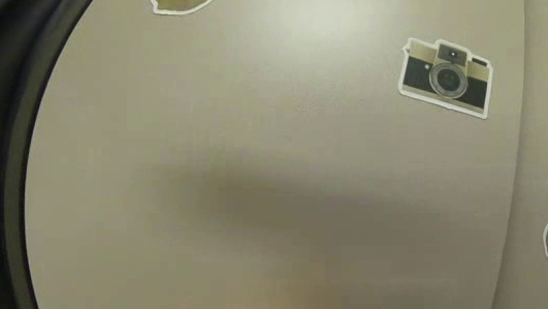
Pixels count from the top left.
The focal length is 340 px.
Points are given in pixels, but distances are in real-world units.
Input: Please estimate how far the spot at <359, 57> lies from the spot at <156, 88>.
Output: 0.082 m.
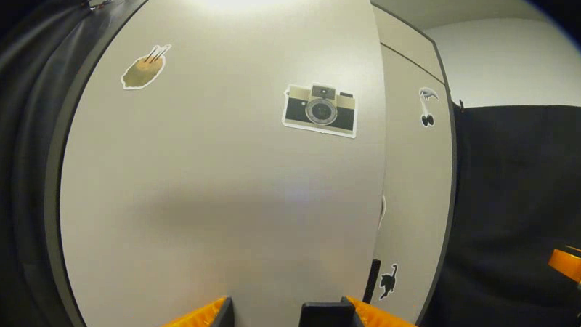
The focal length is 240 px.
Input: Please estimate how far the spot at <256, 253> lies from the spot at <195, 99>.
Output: 0.115 m.
